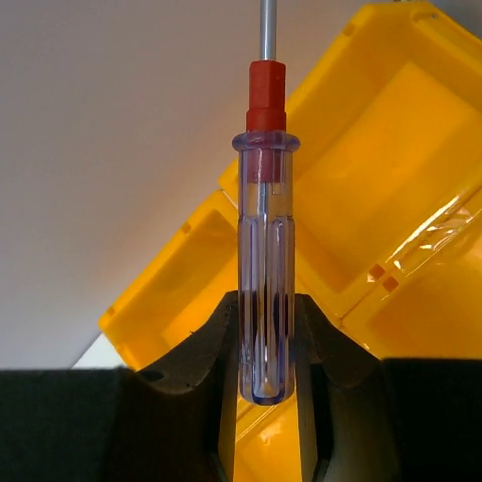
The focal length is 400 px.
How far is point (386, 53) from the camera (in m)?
0.27
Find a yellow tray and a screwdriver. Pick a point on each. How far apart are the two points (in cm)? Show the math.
Yellow tray: at (427, 151), depth ≈ 28.3 cm
Screwdriver: at (266, 252), depth ≈ 12.4 cm
Offset in the image plane ≈ 13.3 cm
Depth offset = 28.3 - 12.4 = 15.9 cm
Straight-line distance = sqrt(offset in the image plane^2 + depth offset^2) = sqrt(13.3^2 + 15.9^2) = 20.7 cm
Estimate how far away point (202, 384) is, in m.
0.07
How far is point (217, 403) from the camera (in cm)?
7.0
